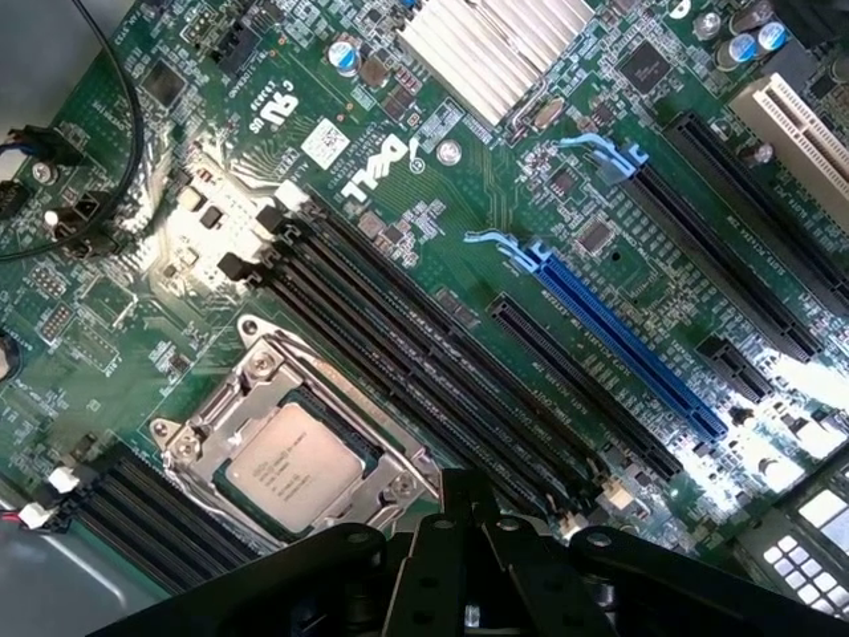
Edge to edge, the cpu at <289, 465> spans 1.5 in.
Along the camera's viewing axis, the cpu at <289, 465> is 7.5 in out.
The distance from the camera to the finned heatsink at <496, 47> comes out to 6.2 in.
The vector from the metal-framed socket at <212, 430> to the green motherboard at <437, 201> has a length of 4.6 in.
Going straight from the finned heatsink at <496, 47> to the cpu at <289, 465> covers 6.2 in.
